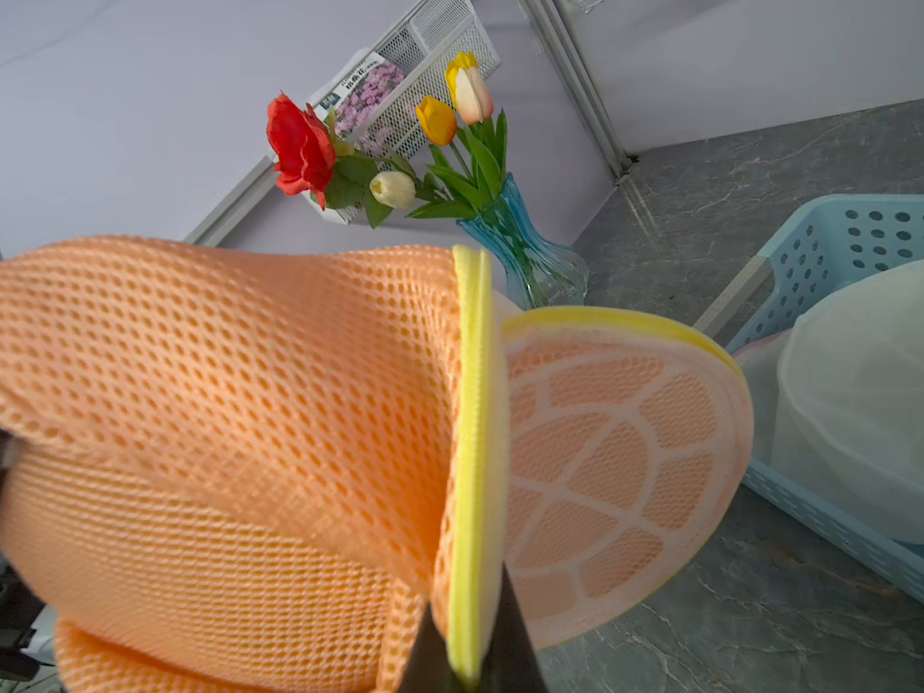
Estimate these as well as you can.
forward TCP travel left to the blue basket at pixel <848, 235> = 269 millimeters
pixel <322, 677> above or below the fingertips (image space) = below
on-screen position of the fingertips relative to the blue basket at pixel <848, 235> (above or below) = below
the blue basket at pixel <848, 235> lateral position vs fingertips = 302 millimeters right
